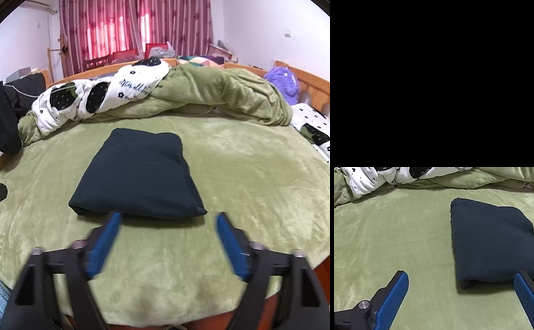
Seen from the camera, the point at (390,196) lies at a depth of 66 cm.
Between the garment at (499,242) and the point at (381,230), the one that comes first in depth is the garment at (499,242).
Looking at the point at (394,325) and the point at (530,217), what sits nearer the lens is the point at (394,325).
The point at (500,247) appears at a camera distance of 32 cm.
